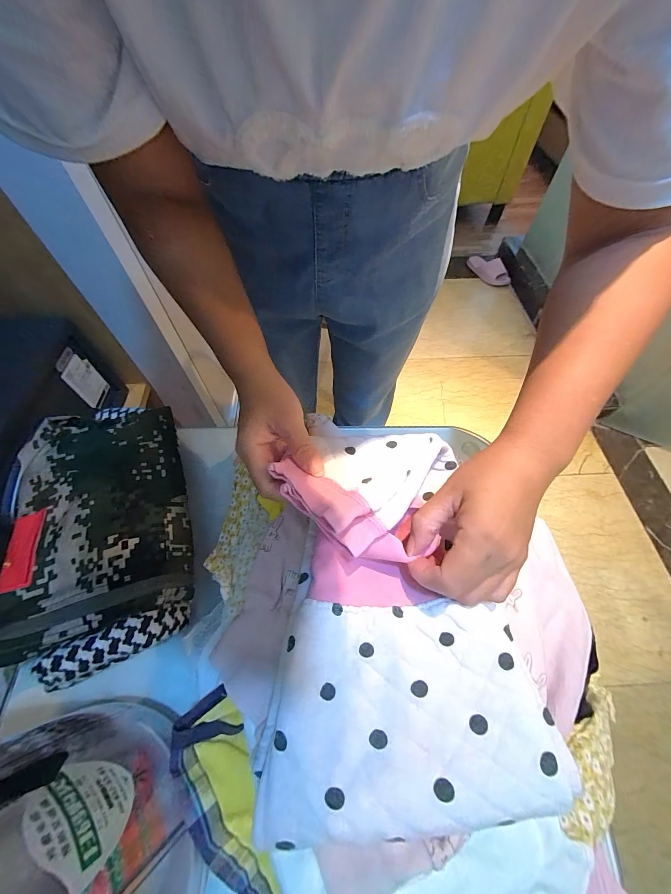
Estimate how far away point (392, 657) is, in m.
0.203
